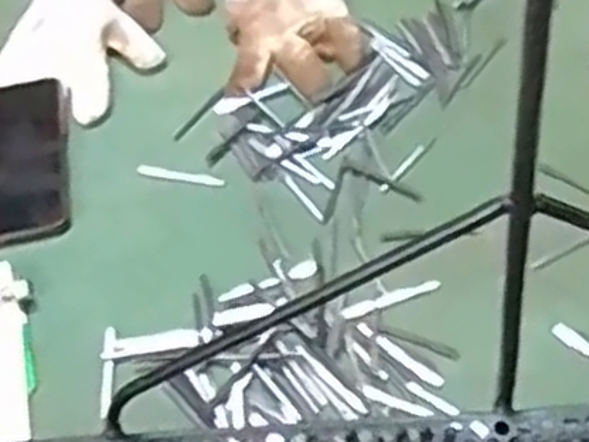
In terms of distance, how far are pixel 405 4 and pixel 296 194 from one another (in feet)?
0.767

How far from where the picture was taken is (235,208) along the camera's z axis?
2.266ft

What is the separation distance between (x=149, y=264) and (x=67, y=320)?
66 mm

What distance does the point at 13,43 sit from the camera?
2.764 ft

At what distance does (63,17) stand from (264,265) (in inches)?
12.84

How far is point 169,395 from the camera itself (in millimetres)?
611

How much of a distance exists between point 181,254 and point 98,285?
0.199 feet

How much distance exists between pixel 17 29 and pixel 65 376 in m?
0.351

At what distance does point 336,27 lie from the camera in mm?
795

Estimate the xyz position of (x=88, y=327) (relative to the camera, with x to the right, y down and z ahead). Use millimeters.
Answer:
(-137, 72, 654)

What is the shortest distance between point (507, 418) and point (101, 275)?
319 mm

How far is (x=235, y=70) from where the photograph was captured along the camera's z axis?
31.39 inches

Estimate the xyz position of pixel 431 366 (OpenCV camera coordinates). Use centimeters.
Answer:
(8.6, 9.2, 59.3)

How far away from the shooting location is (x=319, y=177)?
28.00 inches

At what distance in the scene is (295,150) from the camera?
0.729m

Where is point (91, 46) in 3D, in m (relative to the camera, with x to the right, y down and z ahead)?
(-0.170, -0.148, 0.828)

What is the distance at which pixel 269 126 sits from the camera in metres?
0.751

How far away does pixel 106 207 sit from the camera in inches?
28.68
